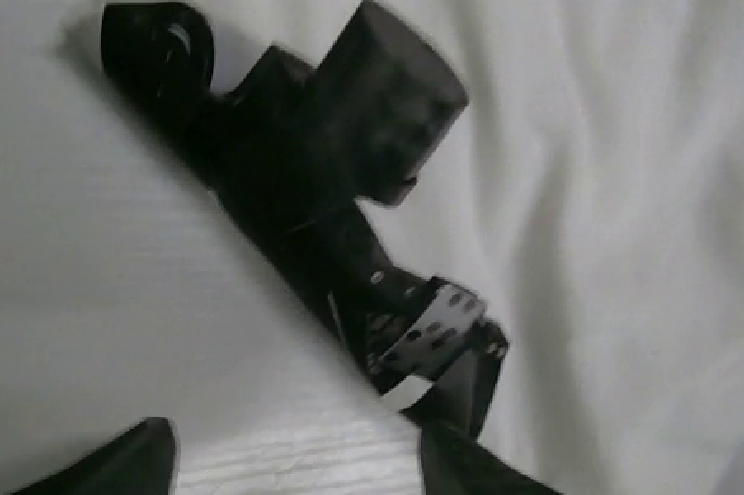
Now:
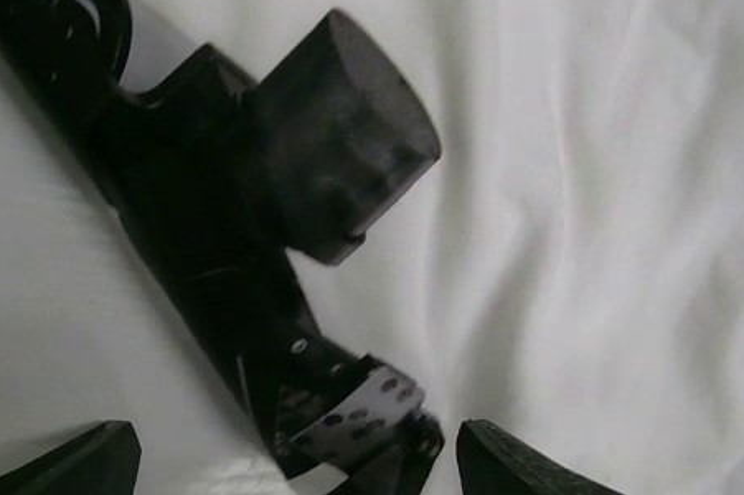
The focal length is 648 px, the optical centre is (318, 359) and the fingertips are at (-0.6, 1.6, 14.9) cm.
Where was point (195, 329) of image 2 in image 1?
[289, 279]
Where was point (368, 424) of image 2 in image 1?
[443, 335]
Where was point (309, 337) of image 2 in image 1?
[383, 268]
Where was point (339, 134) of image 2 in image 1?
[384, 98]
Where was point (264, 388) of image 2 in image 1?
[353, 318]
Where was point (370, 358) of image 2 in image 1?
[436, 279]
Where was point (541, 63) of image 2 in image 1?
[541, 10]
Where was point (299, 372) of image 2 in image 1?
[380, 299]
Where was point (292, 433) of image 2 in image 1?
[381, 352]
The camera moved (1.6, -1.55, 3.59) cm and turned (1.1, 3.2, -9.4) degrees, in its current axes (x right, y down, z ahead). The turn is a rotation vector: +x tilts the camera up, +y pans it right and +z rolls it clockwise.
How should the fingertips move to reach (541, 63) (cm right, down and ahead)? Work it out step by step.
In image 1: (541, 10)
Lens distortion: small, but the parallax is too slight for a reliable depth
Depth ≈ 17.0 cm
Right of the camera = (x - centre x) * depth / focal length = (541 - 318) * 17.0 / 648 = 5.9 cm
Down from the camera = (y - centre y) * depth / focal length = (63 - 359) * 17.0 / 648 = -7.8 cm
Offset = (right, down, depth) - fingertips = (5.9, -7.8, 17.0) - (-0.6, 1.6, 14.9) = (6.5, -9.4, 2.1) cm
Between the fingers? no
